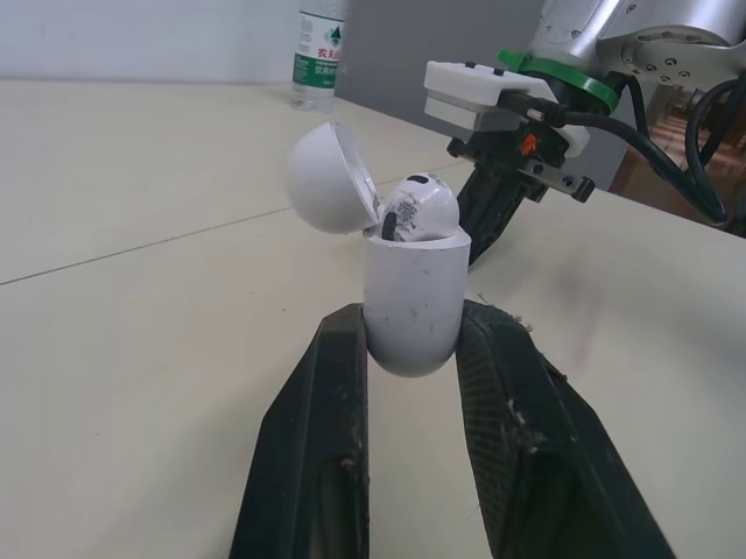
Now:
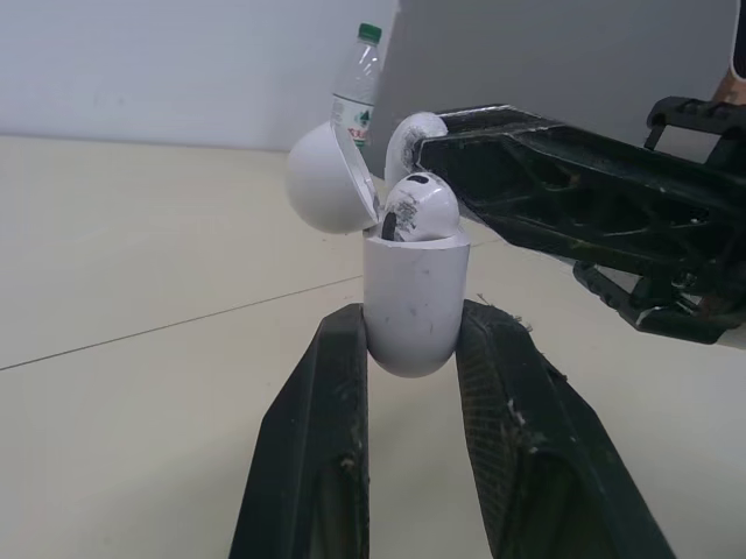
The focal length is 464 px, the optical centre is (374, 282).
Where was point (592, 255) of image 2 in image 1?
moved
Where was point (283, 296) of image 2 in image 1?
[261, 217]
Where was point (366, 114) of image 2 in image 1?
[337, 32]
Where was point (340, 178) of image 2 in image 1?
moved
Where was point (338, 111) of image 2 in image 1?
[307, 30]
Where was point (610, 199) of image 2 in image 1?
moved
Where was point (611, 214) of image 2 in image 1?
moved
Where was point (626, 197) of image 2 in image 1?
moved
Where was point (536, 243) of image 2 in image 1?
moved
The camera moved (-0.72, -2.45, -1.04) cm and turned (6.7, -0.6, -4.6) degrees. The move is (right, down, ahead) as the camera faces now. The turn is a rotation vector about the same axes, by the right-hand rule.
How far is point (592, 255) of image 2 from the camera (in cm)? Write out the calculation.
Match in image 1: it moved, so can't triangulate
Depth ≈ 9.6 cm
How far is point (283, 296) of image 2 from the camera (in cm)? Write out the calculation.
Match in image 1: (261, 217)
Lens distortion: small
With the camera's turn undone = (261, 217) rotated by (-6.7, 0.6, 4.6) degrees = (271, 263)
Parallax in y = 263 - 296 = -33 px
Pixels from centre = 263 - 282 = -19 px
Depth = (focal length · move down - pixels from centre · move ahead) / parallax = (464 · (-2.45) - (-19) · (-1.04)) / (-33) = (-1136.8 - 19.76) / (-33) = -1156.56 / (-33) = 35.0 cm
